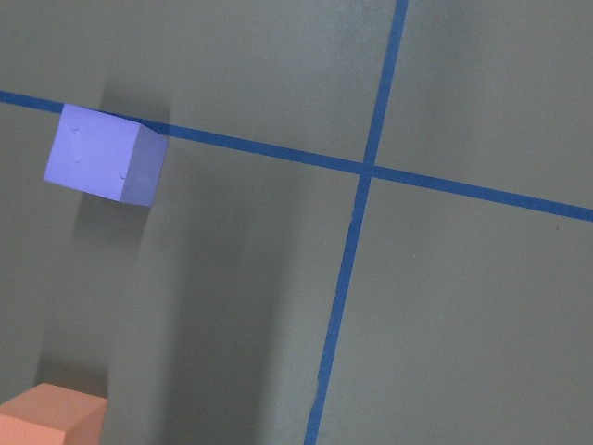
| point x=372, y=71 depth from viewpoint (cm) | 37.1 |
| point x=214, y=88 depth (from camera) (cm) | 37.6 |
| point x=536, y=385 depth estimate (cm) | 35.6 |
